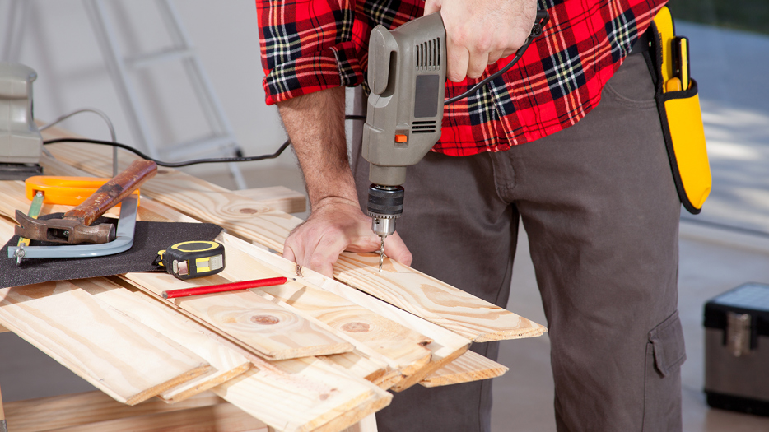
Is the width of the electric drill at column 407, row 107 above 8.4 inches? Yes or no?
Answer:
no
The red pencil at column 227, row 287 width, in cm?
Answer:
approximately 0.8 centimeters
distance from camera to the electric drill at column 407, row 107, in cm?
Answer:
approximately 133.9 centimeters
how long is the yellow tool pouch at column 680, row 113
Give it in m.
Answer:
approximately 0.299 meters
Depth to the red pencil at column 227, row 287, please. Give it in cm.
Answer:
approximately 132.9 centimeters
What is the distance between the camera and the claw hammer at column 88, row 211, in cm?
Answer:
approximately 148.5 centimeters
